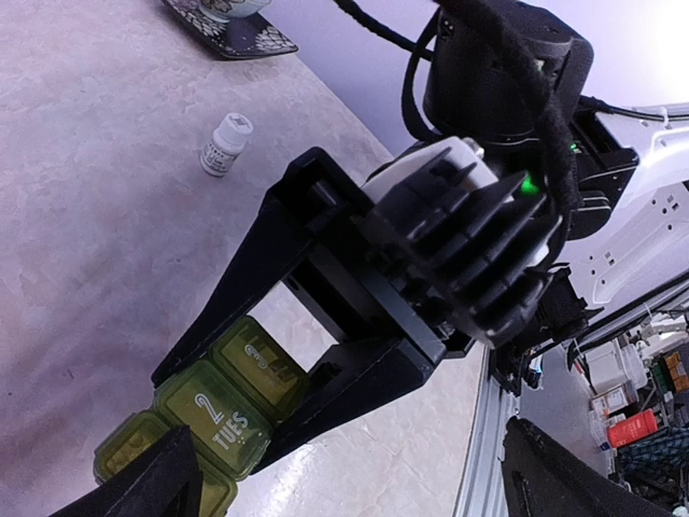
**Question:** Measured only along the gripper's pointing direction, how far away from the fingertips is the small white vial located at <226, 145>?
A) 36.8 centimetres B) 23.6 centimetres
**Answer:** B)

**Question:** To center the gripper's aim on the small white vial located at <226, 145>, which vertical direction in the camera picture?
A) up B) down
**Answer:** A)

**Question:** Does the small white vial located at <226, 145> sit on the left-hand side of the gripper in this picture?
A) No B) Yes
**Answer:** B)

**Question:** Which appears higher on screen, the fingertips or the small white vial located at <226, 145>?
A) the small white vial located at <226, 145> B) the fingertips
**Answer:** A)

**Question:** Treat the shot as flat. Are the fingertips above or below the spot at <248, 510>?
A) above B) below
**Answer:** A)

